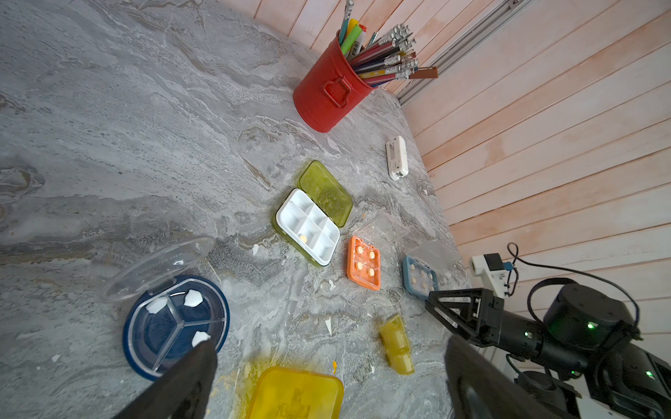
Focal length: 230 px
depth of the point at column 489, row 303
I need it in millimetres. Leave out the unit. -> 349
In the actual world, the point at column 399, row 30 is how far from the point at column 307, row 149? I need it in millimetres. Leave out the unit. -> 192
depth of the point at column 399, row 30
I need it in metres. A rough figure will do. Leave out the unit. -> 0.29
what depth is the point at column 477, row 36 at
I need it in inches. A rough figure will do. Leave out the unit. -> 26
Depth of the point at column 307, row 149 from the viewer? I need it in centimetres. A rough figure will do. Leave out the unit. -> 38
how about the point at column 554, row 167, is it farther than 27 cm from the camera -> yep
